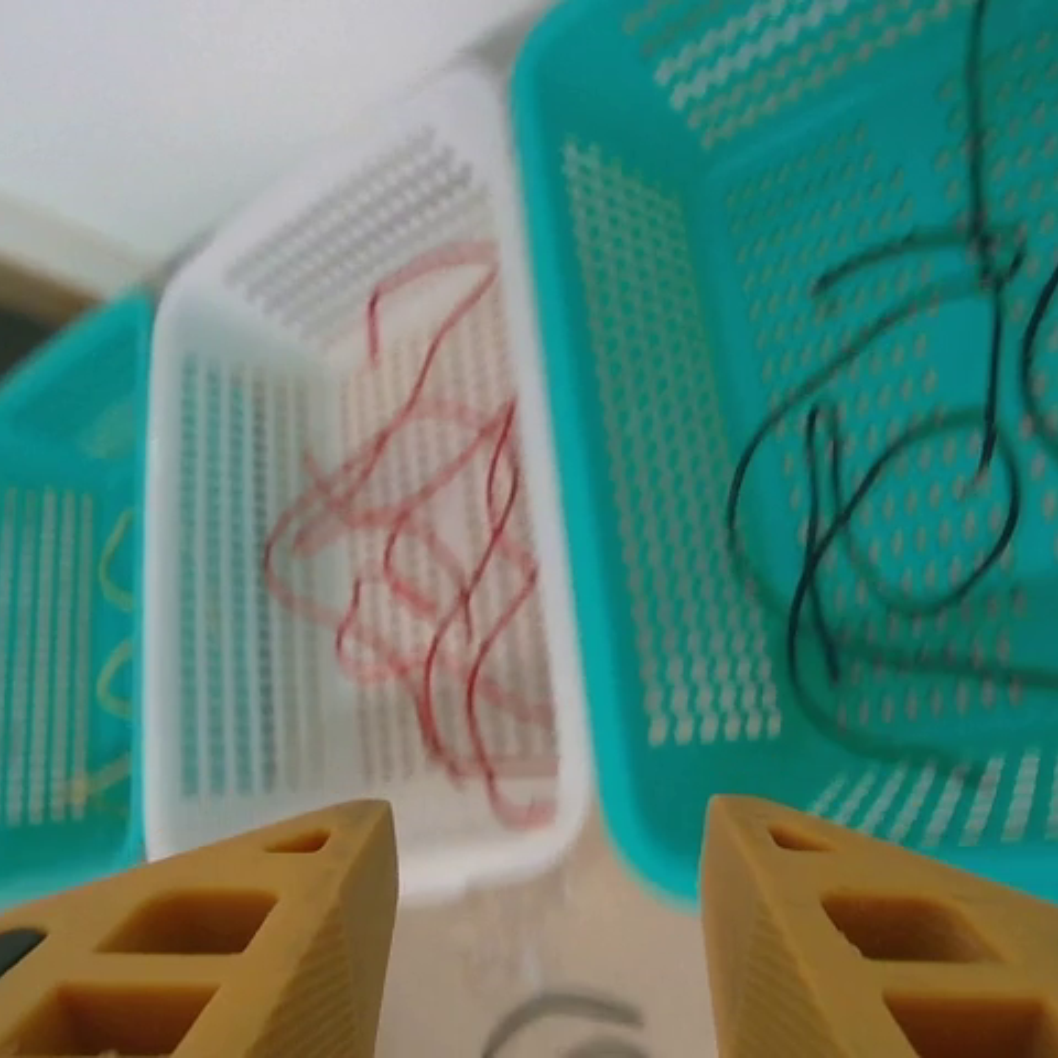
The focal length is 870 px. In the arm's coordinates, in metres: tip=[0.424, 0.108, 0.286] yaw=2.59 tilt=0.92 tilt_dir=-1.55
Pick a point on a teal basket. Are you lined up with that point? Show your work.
Teal basket: at (1019, 706)
Going straight down, the gripper lands at: (974, 784)
Gap right in the image ≈ 0.009 m
Gap up in the image ≈ 0.025 m
Image right, in the arm's axes = (cos(yaw), sin(yaw)) = (cos(2.59), sin(2.59)) = (-0.852, 0.524)
Image up, in the arm's axes = (-sin(yaw), cos(yaw)) = (-0.524, -0.852)
Move = gap right · image right + gap up · image up = 0.009 · (-0.852, 0.524) + 0.025 · (-0.524, -0.852) = (-0.021, -0.017) m
Goal = tip + move = (0.424, 0.108) + (-0.021, -0.017) = (0.403, 0.091) m
Length of the move = √((-0.021)² + (-0.017)²) = 0.027 m
Lined up (within 0.02 m)? 0.027 ≥ 0.02, so no
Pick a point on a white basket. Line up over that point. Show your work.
White basket: at (353, 519)
Going straight down, the gripper lands at: (974, 784)
Gap right in the image ≈ -0.334 m
Gap up in the image ≈ 0.147 m
Image right, in the arm's axes = (cos(yaw), sin(yaw)) = (cos(2.59), sin(2.59)) = (-0.852, 0.524)
Image up, in the arm's axes = (-sin(yaw), cos(yaw)) = (-0.524, -0.852)
Move = gap right · image right + gap up · image up = -0.334 · (-0.852, 0.524) + 0.147 · (-0.524, -0.852) = (0.208, -0.300) m
Goal = tip + move = (0.424, 0.108) + (0.208, -0.300) = (0.632, -0.192) m
Length of the move = √(0.208² + (-0.300)²) = 0.365 m
Lined up already (within 0.02 m)? 0.365 ≥ 0.02, so no
